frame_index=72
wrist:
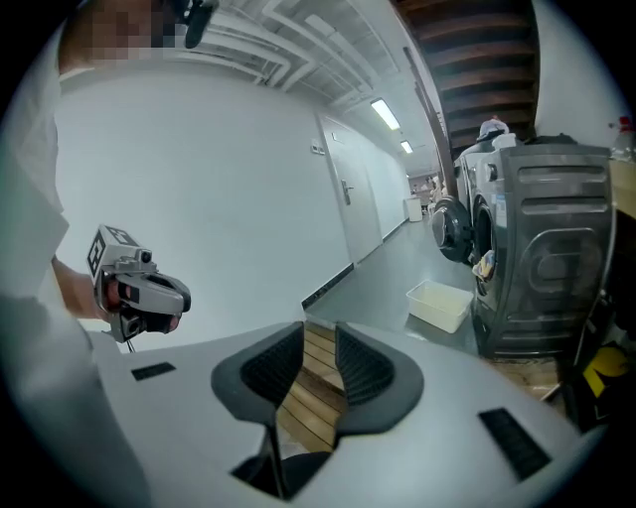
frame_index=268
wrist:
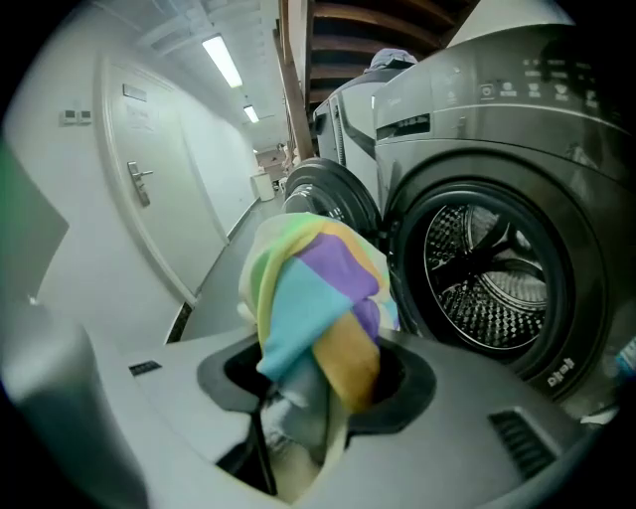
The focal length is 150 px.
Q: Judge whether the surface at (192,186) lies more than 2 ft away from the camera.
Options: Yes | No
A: Yes
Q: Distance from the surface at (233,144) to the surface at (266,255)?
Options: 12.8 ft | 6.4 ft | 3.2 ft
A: 12.8 ft
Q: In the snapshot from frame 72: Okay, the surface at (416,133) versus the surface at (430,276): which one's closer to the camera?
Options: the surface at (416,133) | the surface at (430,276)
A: the surface at (430,276)
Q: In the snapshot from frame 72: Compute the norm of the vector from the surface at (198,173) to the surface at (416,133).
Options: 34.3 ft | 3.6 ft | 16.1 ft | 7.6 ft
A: 16.1 ft
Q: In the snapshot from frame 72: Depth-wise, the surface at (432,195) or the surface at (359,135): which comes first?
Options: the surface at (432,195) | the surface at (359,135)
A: the surface at (359,135)
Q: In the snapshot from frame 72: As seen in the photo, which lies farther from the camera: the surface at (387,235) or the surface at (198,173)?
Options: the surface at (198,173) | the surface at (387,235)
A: the surface at (387,235)
